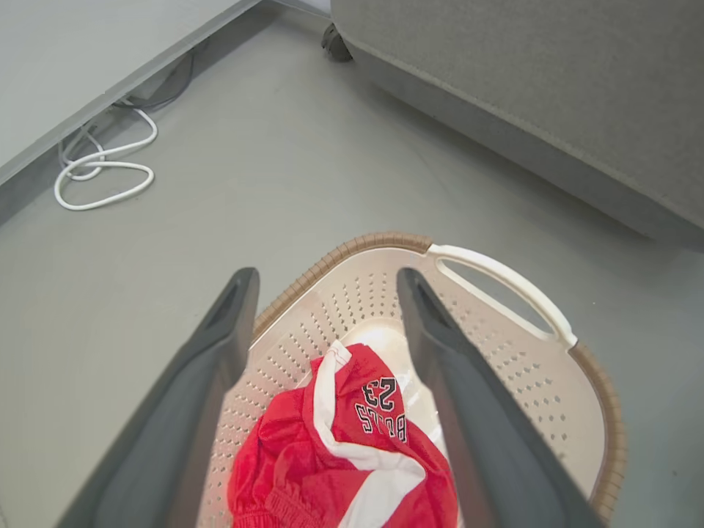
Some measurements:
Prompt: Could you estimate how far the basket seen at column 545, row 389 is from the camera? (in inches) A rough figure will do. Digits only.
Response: 11

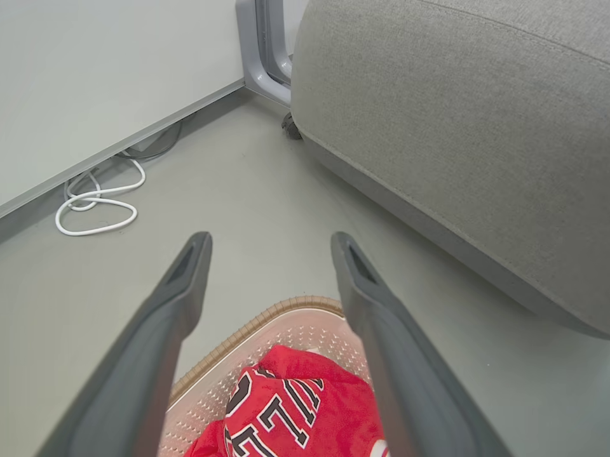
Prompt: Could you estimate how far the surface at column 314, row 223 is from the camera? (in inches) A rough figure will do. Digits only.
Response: 22

